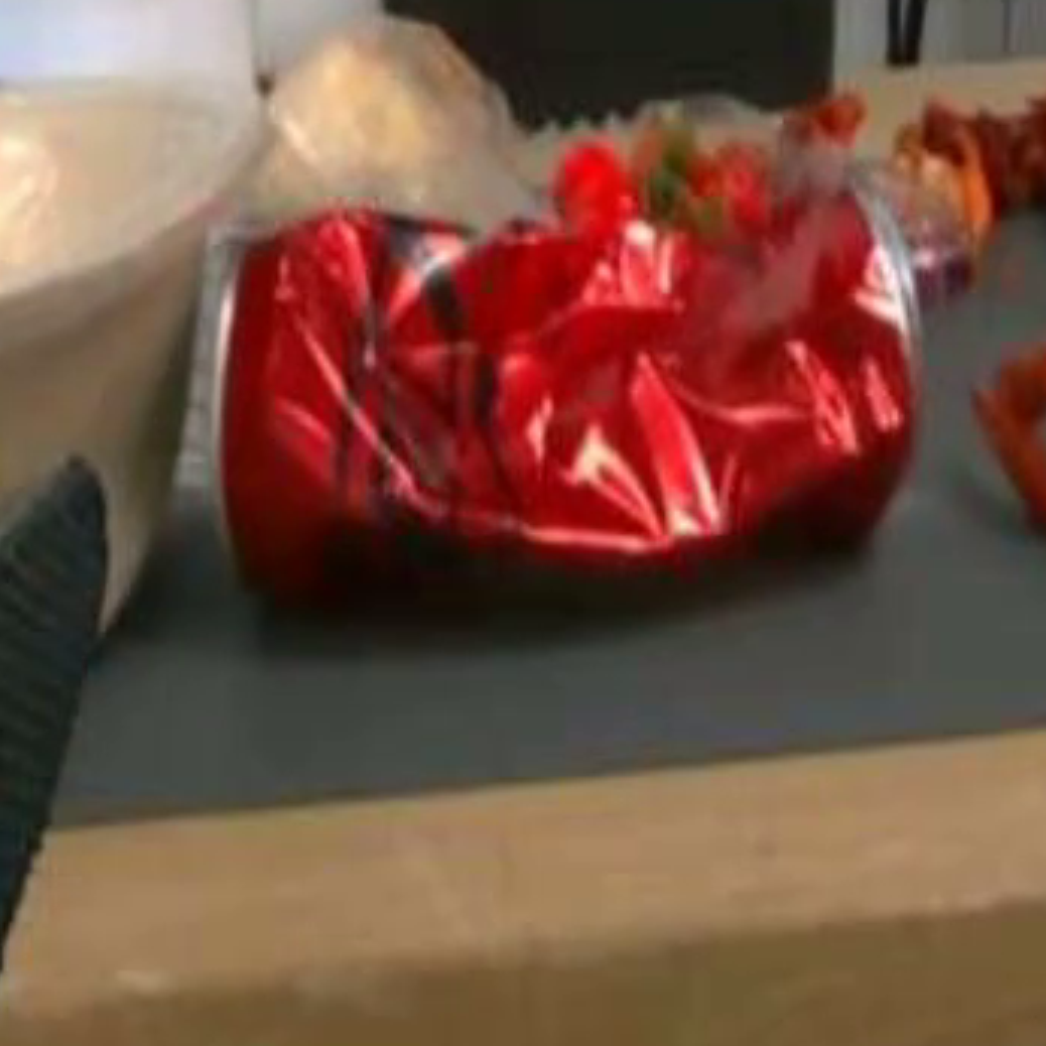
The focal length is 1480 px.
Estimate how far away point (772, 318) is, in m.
0.274
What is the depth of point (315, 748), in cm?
23.7
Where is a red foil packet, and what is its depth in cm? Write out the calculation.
Position in the image: (448, 403)
Edge pixels: (216, 418), (915, 361)
Size in the image = sqrt((915 - 216)^2 + (418 - 361)^2) = 701 px
True size ≈ 12.6 cm
Depth = focal length * true size / size in the image = 1480 * 12.6 / 701 = 26.6 cm
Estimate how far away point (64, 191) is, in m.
0.349
